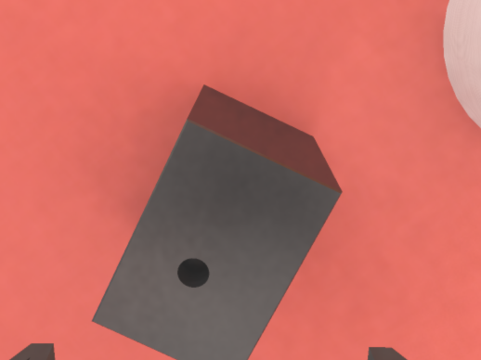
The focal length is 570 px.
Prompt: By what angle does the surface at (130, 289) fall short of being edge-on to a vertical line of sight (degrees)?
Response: 90°

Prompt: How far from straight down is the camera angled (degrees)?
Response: 18°

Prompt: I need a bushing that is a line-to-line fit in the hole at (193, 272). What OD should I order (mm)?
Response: 9 millimetres

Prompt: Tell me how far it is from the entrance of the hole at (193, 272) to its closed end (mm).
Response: 9 millimetres

